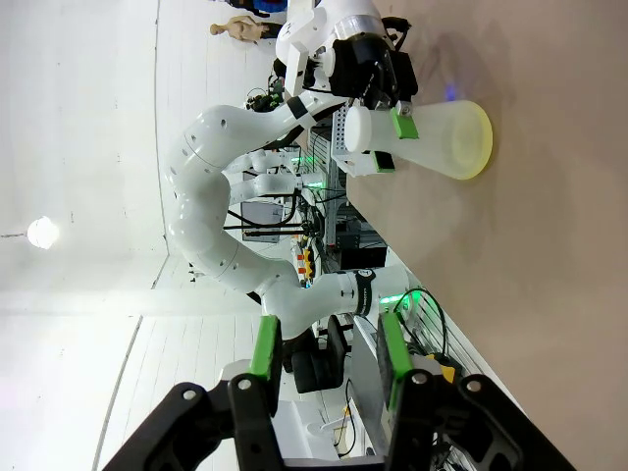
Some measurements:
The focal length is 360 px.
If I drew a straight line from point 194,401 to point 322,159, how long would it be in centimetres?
201.9 cm

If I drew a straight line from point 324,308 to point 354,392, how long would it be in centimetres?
62.9 cm

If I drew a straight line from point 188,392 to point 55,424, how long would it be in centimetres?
322.6 cm

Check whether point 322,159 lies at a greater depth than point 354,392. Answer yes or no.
yes

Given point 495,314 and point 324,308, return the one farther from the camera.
point 324,308

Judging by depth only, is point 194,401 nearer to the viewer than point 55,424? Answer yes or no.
yes

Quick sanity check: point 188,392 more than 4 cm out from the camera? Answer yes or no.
yes

